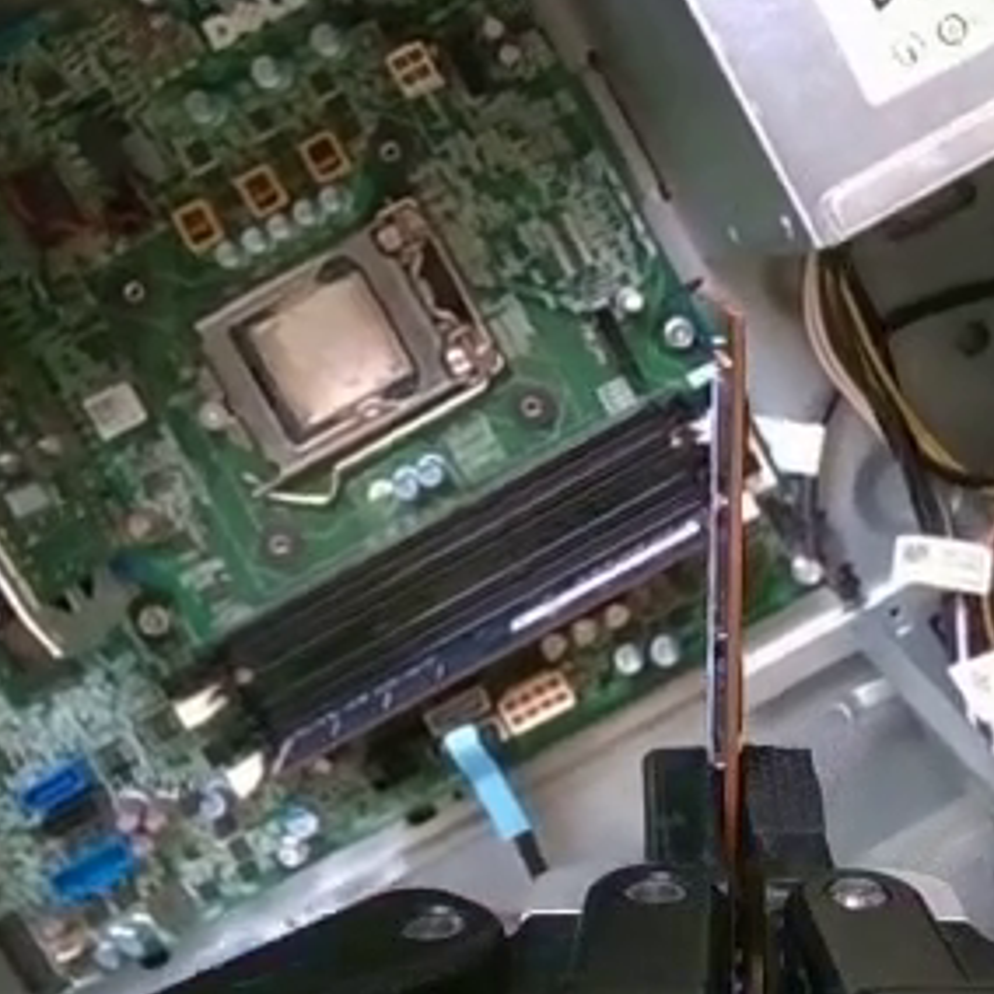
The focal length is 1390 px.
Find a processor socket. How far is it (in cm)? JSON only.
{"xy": [355, 348], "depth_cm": 35.4}
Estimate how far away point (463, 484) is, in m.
0.364
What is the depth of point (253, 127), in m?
0.351
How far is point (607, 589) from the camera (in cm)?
34.6
